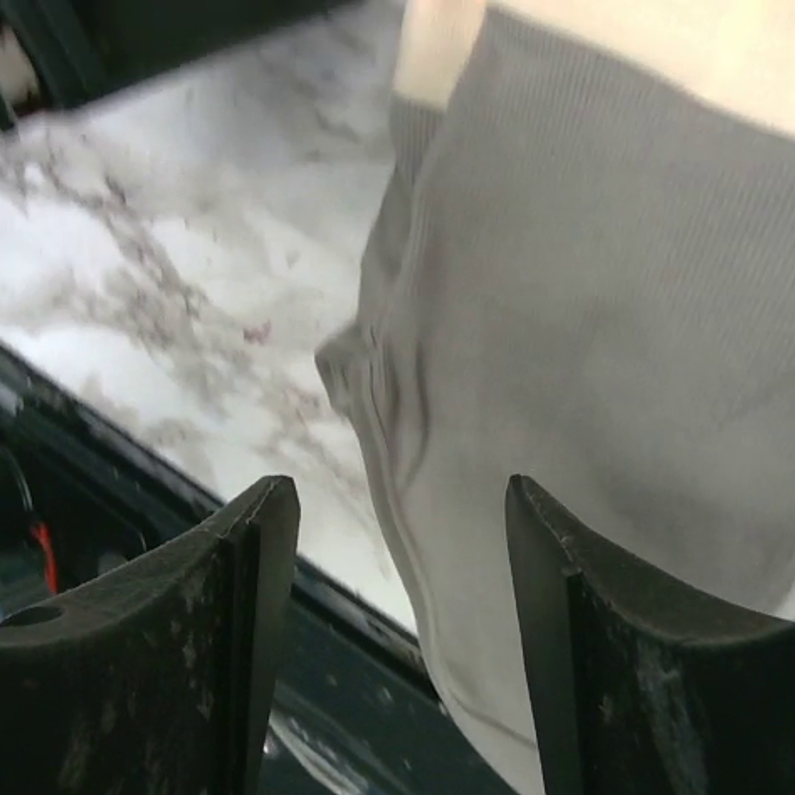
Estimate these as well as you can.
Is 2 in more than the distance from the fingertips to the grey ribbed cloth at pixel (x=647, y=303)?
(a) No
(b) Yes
a
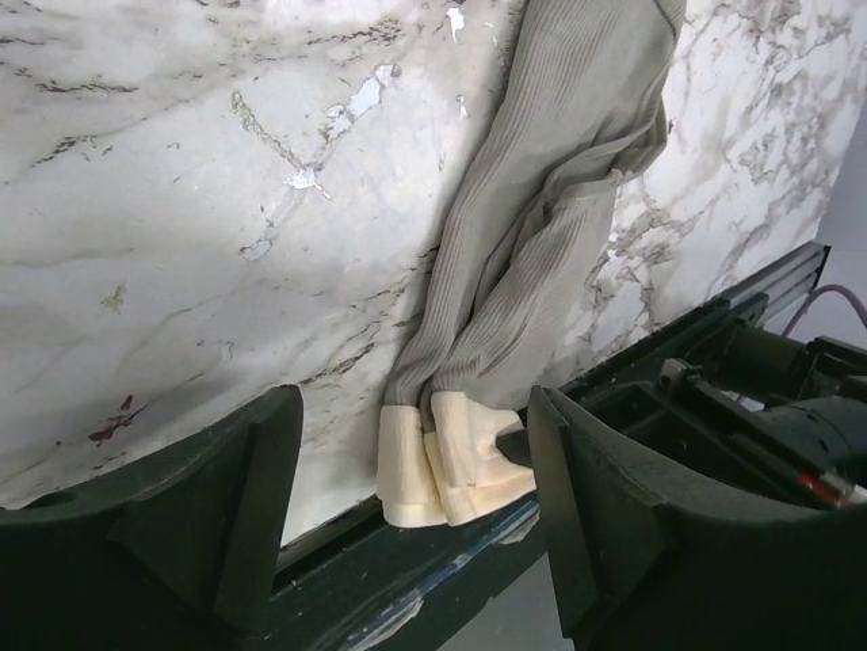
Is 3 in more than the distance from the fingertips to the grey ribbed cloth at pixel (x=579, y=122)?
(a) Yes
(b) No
b
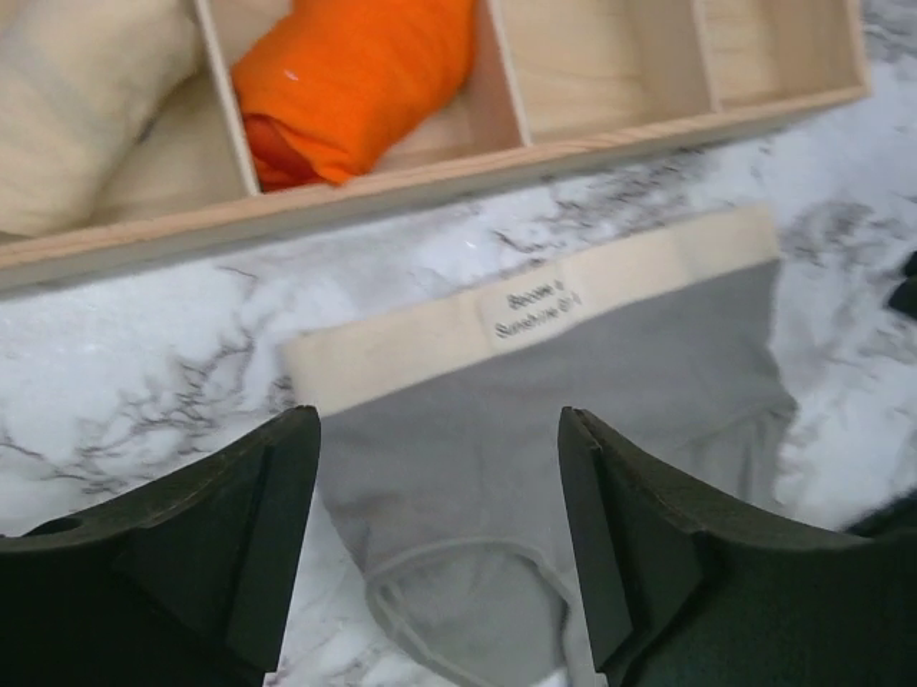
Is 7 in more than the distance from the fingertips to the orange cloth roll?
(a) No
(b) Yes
b
